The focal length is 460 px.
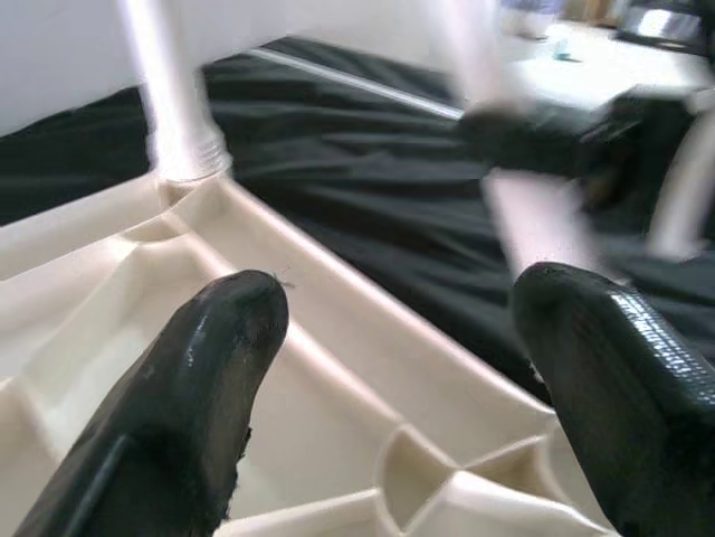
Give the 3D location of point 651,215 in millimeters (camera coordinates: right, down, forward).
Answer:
(113, -21, 177)

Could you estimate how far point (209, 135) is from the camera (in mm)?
343

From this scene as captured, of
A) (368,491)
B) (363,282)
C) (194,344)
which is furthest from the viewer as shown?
(363,282)

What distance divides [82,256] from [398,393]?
247mm

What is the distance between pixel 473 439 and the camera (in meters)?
0.24

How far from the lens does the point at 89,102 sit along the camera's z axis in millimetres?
539

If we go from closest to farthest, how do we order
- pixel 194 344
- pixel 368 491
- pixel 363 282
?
pixel 194 344 → pixel 368 491 → pixel 363 282

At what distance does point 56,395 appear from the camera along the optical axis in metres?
0.26

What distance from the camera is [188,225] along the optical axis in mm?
352

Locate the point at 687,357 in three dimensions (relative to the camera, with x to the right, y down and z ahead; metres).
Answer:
(0.045, 0.012, 0.062)

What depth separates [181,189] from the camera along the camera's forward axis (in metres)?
0.35

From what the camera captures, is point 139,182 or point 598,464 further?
point 139,182

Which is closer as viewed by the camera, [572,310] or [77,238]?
[572,310]

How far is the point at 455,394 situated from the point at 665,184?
14.9 cm

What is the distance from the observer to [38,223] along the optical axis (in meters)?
0.33

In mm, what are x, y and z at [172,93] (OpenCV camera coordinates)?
(-131, -120, 306)

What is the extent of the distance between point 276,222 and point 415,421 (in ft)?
0.60

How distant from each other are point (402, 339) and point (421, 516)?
101 mm

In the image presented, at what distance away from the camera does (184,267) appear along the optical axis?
0.34 m

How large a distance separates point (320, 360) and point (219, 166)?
185 millimetres

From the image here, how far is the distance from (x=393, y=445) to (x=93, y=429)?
19.7 centimetres

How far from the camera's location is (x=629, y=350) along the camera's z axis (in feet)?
0.21

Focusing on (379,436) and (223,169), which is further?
(223,169)
